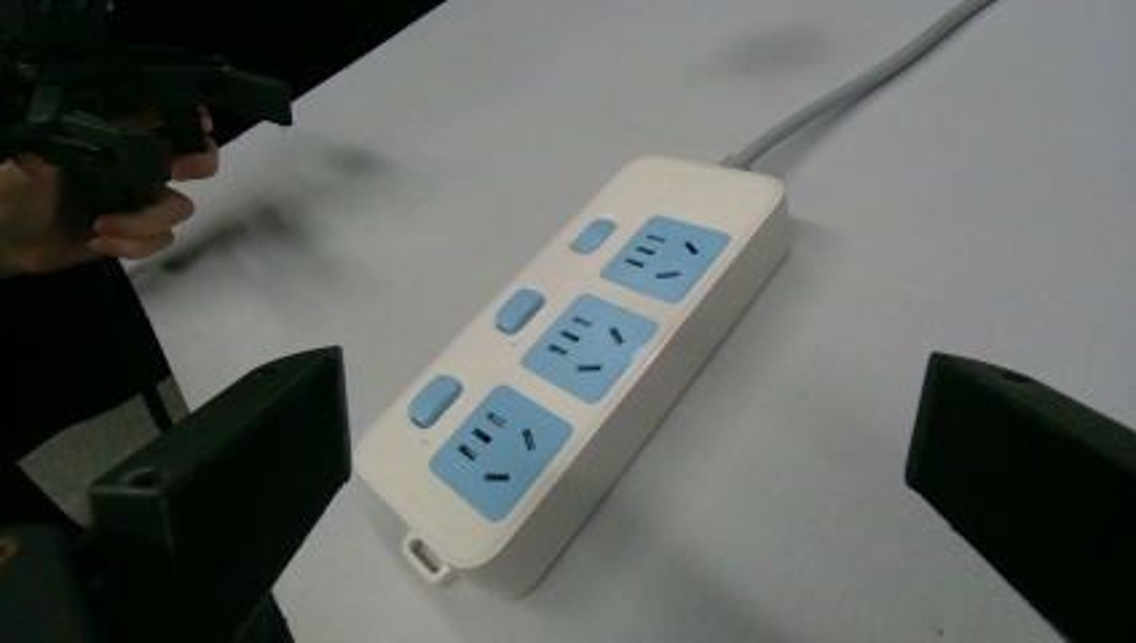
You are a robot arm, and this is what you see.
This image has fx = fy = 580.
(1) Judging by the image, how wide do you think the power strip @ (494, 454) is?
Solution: 7.4 cm
